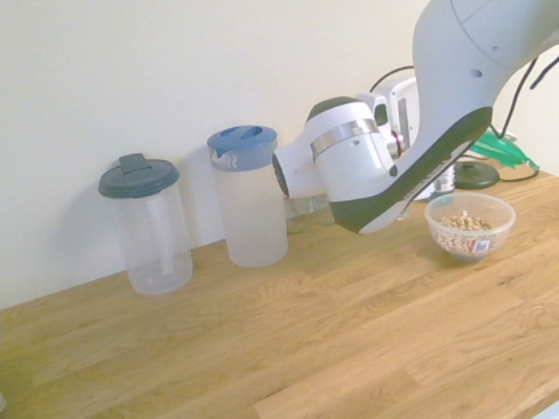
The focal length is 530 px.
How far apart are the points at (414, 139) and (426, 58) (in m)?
0.32
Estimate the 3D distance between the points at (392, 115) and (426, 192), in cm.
15.5
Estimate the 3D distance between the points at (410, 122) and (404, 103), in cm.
3.2
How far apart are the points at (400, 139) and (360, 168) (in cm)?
19.1
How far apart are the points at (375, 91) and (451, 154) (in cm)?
27.6
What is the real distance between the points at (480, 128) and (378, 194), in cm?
14.9
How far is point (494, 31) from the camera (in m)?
0.46
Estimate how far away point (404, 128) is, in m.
0.82
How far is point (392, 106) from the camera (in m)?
0.79
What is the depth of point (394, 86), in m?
0.79
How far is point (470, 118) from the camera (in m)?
0.53
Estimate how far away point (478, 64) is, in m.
0.49
